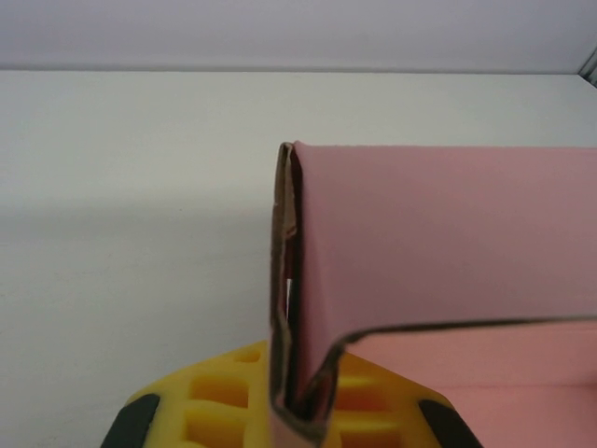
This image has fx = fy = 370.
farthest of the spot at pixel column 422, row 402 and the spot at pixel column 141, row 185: The spot at pixel column 141, row 185
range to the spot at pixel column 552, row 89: 54.9 centimeters
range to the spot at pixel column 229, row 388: 7.1 centimeters
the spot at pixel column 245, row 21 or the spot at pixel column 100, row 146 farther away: The spot at pixel column 245, row 21
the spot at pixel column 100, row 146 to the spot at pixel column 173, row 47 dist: 18.5 centimeters
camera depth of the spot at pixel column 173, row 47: 44.7 centimeters
